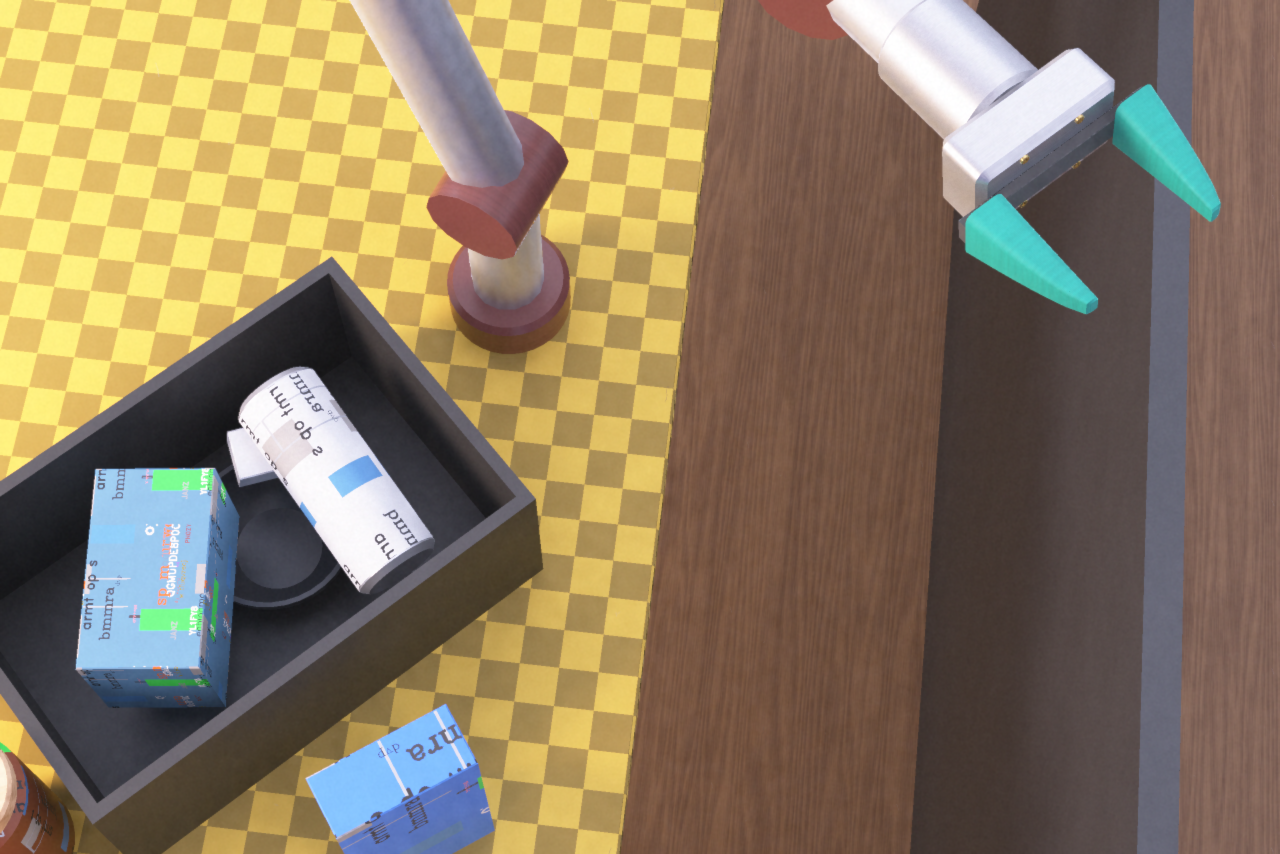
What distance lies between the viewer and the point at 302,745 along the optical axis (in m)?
1.28

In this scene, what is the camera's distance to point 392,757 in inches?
44.28

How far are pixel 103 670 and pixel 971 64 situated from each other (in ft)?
1.88

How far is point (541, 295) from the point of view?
1371 millimetres

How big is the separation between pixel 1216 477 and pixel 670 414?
104.4 centimetres

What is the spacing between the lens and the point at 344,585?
132.6 cm

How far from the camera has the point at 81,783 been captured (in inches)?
45.58

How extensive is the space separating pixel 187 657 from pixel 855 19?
0.50 metres

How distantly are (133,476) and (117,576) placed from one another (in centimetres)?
6.0

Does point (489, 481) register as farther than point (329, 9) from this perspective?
No

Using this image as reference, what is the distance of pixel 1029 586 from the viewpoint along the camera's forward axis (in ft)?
4.91

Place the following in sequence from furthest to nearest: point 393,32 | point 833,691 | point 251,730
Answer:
1. point 833,691
2. point 251,730
3. point 393,32

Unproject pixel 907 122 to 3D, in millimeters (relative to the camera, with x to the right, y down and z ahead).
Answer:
(301, -342, 2409)

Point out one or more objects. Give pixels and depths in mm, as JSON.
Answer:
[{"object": "box", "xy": [407, 792], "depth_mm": 1117}]

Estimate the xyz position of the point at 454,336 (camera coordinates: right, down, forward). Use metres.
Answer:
(-0.121, -0.059, 1.398)

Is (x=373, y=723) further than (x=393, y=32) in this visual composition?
Yes

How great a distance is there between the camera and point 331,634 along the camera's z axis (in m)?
1.19

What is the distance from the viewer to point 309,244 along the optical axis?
1424 mm
